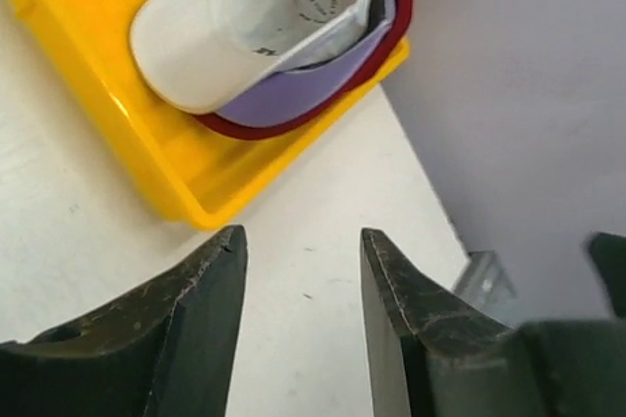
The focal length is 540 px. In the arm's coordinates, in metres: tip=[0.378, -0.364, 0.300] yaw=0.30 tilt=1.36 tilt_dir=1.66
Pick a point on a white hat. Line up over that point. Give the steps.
White hat: pixel (279, 2)
Spot straight below the gripper: (1, 324)
Gap right in the picture ≈ 0.172 m
Gap up in the picture ≈ 0.328 m
Picture right, in the arm's axes = (cos(yaw), sin(yaw)) = (cos(0.30), sin(0.30)) = (0.955, 0.296)
Picture up, in the arm's axes = (-sin(yaw), cos(yaw)) = (-0.296, 0.955)
Move = gap right × picture right + gap up × picture up = 0.172 × (0.955, 0.296) + 0.328 × (-0.296, 0.955) = (0.067, 0.364) m
Goal = tip + move = (0.378, -0.364) + (0.067, 0.364) = (0.445, 0.000) m
Distance to move = √(0.067² + 0.364²) = 0.370 m
Lined up already (within 0.02 m)? 0.370 ≥ 0.02, so no
